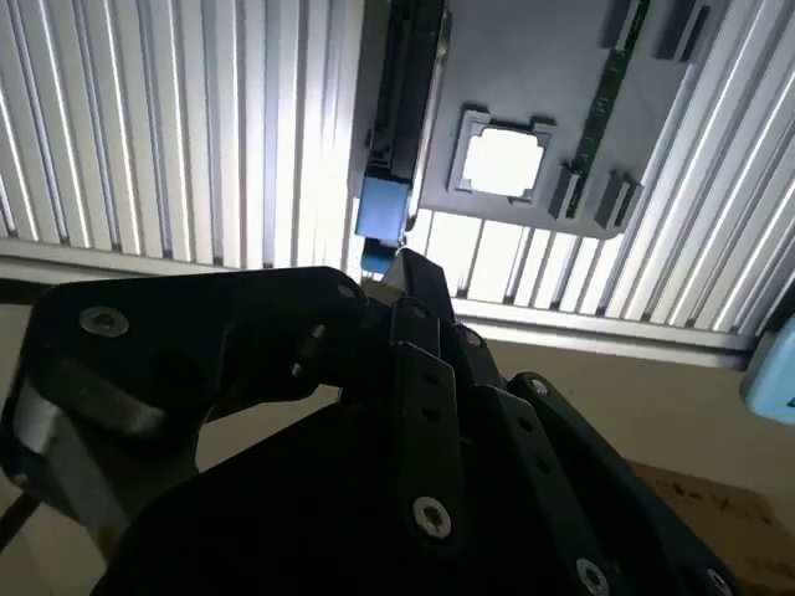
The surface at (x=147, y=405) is 0.304 m above the table.
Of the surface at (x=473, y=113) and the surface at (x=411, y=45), the surface at (x=473, y=113) is lower.
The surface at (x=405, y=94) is 0.153 m above the table.
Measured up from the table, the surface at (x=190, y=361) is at 0.294 m.
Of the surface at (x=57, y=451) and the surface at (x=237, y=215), the surface at (x=57, y=451) is higher.
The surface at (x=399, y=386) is 0.286 m above the table.
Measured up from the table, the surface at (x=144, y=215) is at 0.000 m.
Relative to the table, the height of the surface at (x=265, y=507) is 0.312 m.
